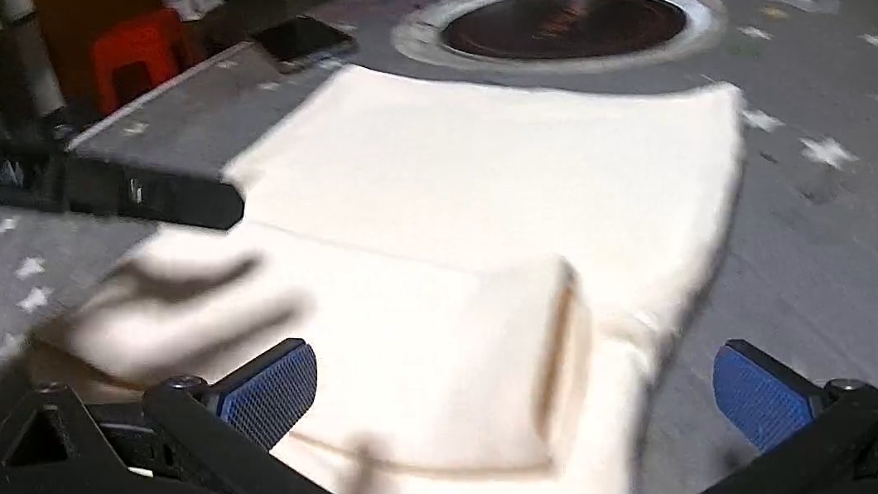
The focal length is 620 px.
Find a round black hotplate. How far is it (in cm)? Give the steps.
Position in the image: (535, 24)
Opposite edges: (443, 29), (687, 22)
Size in the image = sqrt((687 - 443)**2 + (29 - 22)**2) = 244 px
Real size ~ 23.5 cm
Depth = focal length * real size / size in the image = 620 * 23.5 / 244 = 59.7 cm
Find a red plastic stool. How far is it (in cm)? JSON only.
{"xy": [157, 42], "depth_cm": 176.5}
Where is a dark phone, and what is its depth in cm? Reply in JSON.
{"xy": [296, 42], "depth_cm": 57.3}
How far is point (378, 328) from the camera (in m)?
0.227
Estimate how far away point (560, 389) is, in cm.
18.4
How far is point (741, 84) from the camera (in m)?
0.404
